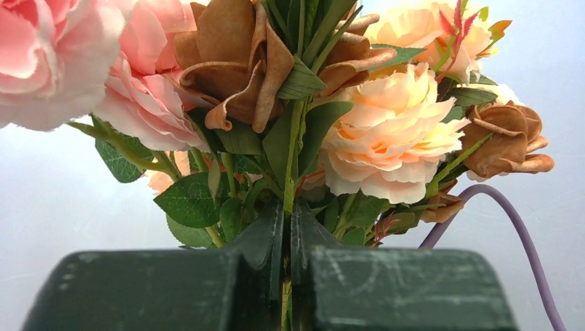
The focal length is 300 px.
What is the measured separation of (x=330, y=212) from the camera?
0.508 feet

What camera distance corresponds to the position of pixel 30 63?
0.07 metres

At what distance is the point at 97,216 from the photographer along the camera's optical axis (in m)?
0.40

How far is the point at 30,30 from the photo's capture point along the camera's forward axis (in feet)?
0.21

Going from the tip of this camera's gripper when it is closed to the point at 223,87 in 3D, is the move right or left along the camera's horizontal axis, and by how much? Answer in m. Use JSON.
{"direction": "left", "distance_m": 0.021}

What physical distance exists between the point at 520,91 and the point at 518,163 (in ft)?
1.28

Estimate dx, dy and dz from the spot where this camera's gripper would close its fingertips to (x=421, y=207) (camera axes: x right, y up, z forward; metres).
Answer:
(0.081, -0.007, 0.031)

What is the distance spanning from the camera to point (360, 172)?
133 mm

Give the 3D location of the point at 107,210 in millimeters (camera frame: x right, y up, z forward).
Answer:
(-254, -61, 405)

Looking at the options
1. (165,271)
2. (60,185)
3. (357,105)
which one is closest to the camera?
(165,271)

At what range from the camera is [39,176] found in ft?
1.17

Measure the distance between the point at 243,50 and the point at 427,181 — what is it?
101 millimetres

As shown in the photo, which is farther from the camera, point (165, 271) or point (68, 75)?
point (68, 75)

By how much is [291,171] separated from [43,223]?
39.6cm

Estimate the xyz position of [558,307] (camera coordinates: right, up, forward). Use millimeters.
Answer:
(381, -202, 423)

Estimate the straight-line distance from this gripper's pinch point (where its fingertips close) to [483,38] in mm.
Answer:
130

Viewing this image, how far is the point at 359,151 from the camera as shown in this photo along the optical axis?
0.13 meters

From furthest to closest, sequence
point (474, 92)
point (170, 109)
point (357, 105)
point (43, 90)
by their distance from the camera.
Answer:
point (474, 92), point (357, 105), point (170, 109), point (43, 90)

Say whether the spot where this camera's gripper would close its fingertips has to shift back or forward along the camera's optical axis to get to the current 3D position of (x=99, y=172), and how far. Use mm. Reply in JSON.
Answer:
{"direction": "forward", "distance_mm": 248}

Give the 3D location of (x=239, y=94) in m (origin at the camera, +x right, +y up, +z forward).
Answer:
(-0.017, 0.024, 0.098)

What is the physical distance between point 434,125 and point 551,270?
1.504 feet

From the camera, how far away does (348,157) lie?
130 mm

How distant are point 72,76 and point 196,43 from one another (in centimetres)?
4.0

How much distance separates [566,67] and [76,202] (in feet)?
2.23

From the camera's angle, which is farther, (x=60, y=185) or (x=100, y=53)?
(x=60, y=185)

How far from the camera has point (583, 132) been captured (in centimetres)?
39.4

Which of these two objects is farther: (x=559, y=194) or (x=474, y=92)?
(x=559, y=194)
